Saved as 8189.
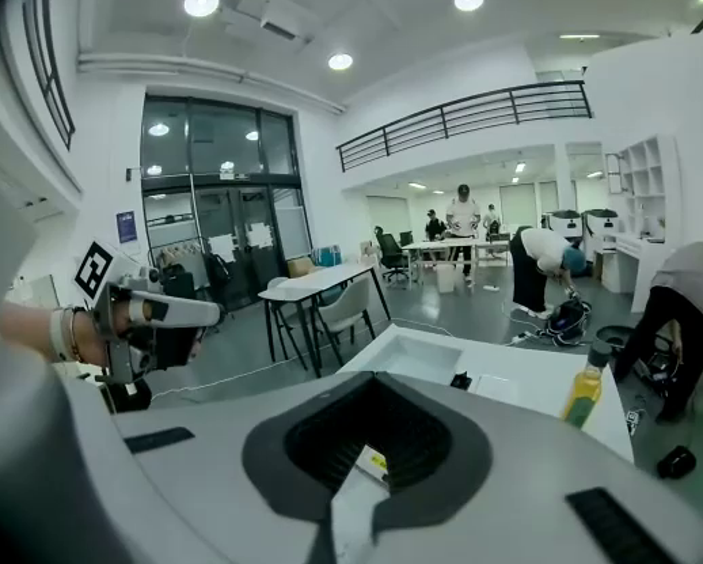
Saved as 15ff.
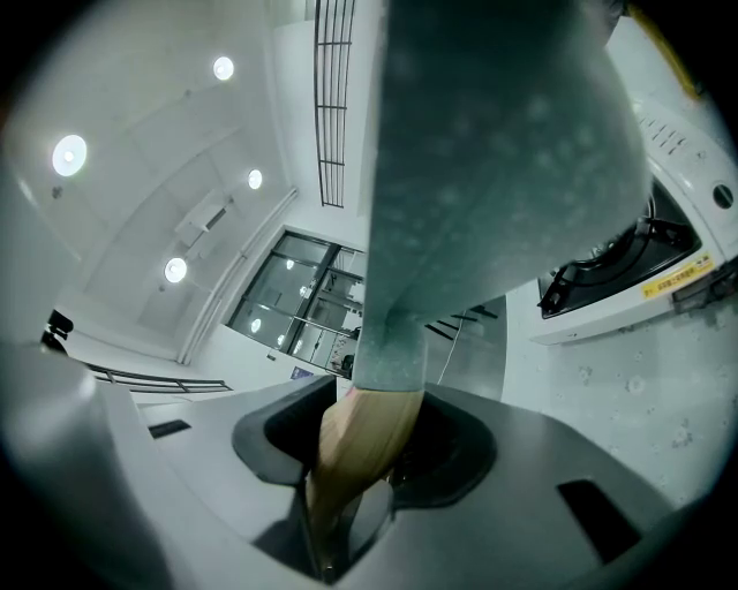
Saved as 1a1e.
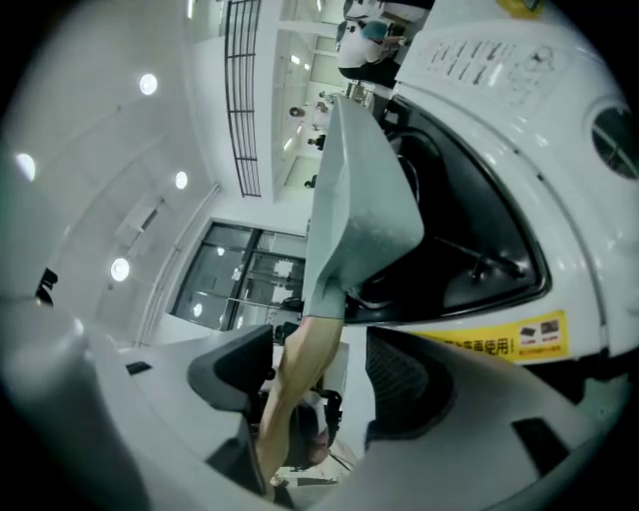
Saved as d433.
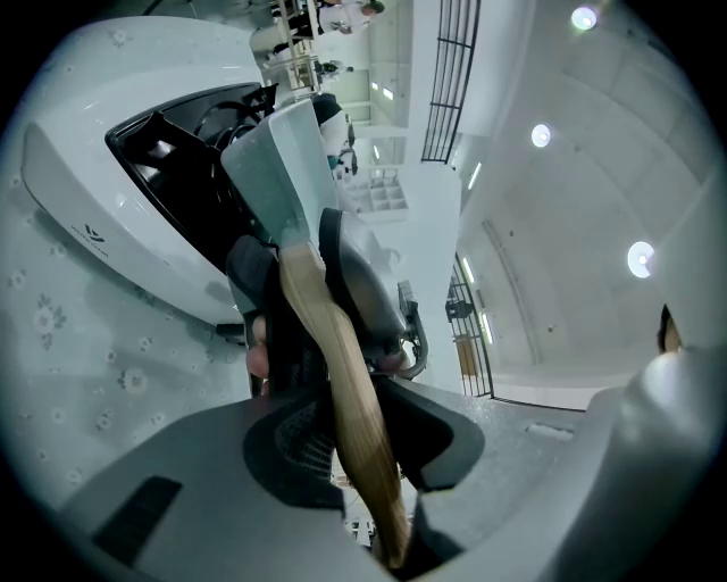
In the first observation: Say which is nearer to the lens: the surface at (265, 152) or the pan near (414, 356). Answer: pan near (414, 356)
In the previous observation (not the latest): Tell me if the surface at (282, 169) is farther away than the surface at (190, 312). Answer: Yep.
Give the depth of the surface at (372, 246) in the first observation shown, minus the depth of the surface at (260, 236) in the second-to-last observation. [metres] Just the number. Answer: 0.74
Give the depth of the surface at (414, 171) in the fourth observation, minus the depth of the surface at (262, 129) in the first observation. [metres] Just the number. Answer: -0.98
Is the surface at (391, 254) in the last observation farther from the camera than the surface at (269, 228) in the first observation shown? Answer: Nope.
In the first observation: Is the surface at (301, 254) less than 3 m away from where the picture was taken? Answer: Nope.
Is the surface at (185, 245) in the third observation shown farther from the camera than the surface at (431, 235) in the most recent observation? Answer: Yep.
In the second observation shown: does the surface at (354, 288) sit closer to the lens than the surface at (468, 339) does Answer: Nope.
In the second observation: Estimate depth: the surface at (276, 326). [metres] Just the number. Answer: 4.02
